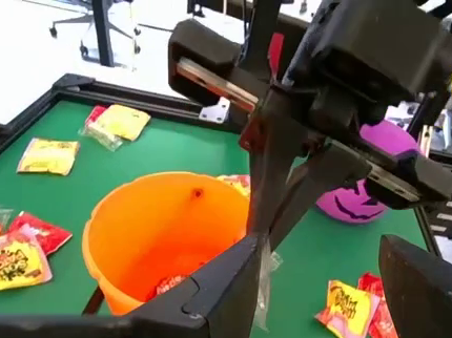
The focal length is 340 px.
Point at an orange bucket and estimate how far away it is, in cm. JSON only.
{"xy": [167, 220], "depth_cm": 41.8}
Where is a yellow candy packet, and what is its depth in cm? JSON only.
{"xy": [48, 156], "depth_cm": 54.5}
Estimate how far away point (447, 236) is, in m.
0.871
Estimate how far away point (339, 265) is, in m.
0.515
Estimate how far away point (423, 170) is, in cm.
20.4
